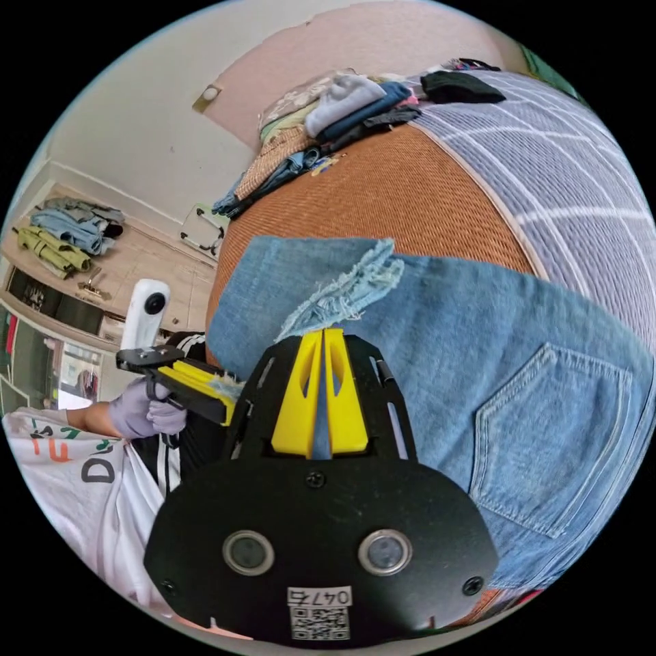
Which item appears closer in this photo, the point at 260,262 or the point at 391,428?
the point at 391,428

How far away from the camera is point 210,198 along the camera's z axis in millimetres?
1023

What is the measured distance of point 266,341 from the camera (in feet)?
0.88

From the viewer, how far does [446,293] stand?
14.4 centimetres

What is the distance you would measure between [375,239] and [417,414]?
7.38 inches

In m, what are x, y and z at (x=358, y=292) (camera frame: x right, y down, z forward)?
(0.028, -0.039, 0.180)

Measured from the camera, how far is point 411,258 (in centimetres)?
17.2

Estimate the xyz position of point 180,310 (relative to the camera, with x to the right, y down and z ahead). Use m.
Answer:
(-0.976, -0.153, 1.035)

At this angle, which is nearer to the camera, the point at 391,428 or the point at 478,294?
the point at 391,428

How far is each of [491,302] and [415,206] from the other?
147 mm

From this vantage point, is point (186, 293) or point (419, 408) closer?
point (419, 408)

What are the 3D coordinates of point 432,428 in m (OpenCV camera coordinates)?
(0.080, 0.073, 0.126)

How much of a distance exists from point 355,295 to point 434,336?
81mm

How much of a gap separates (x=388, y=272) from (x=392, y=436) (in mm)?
153

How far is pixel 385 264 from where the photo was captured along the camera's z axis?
184 mm

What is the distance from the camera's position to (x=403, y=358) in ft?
0.51

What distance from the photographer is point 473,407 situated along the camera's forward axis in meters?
0.11

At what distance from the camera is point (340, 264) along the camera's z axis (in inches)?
8.80

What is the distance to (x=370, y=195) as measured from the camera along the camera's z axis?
0.23 metres

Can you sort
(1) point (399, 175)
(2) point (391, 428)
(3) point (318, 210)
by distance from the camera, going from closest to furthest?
(2) point (391, 428) → (1) point (399, 175) → (3) point (318, 210)

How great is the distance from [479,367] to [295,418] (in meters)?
0.14

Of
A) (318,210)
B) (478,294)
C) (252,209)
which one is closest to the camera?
(478,294)
